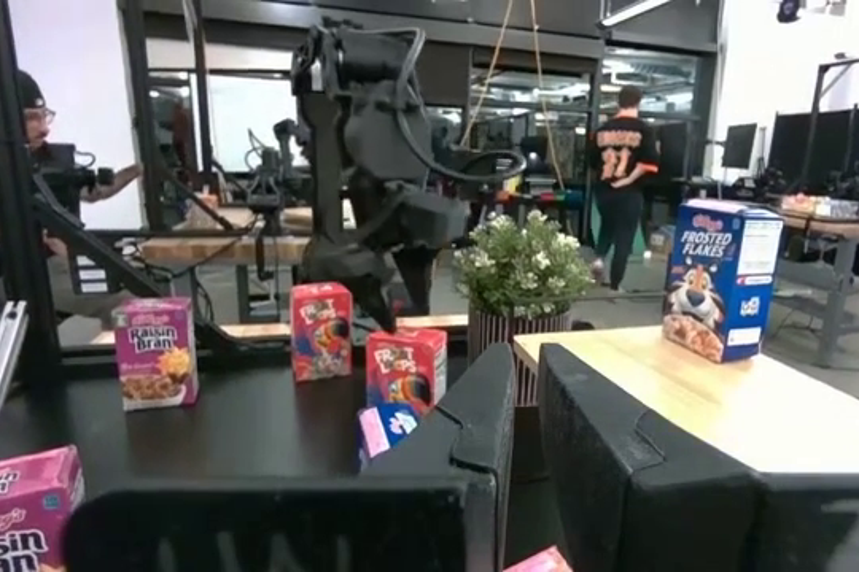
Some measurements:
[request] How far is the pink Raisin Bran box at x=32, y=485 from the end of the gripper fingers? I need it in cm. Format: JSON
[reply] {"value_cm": 30.8}
